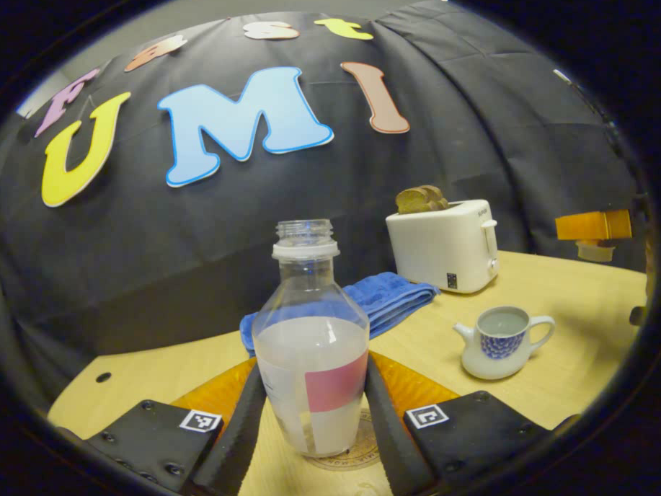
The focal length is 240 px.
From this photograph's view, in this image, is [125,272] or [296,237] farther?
[125,272]

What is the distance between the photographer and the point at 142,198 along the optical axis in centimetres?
37.3

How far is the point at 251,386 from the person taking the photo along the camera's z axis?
90 mm

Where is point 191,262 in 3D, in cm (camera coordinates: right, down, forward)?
(-29.0, 3.2, 41.8)

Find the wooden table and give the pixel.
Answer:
(566, 314)

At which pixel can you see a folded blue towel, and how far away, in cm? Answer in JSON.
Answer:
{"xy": [388, 296], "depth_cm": 39.8}

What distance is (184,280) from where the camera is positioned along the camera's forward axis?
41.7 cm

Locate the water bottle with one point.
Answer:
(313, 343)

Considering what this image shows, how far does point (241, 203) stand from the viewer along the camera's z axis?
1.436 ft

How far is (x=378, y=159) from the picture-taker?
0.511m

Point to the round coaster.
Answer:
(359, 451)

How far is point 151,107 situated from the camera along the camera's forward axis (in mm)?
345

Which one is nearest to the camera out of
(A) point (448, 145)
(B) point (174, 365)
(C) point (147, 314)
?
(B) point (174, 365)

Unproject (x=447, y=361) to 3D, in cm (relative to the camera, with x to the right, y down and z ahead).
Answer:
(15.5, 16.2, 23.6)

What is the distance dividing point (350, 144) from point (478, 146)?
1.601 ft

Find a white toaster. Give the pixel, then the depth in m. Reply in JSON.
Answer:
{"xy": [444, 244], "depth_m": 0.372}

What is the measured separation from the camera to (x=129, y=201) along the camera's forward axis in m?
0.362

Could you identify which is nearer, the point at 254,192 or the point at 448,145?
the point at 254,192

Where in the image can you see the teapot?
(500, 342)

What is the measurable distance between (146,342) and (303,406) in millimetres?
574

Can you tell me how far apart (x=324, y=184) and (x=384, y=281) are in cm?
26.8

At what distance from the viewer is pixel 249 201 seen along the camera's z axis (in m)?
0.442

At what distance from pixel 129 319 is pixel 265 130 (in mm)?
613
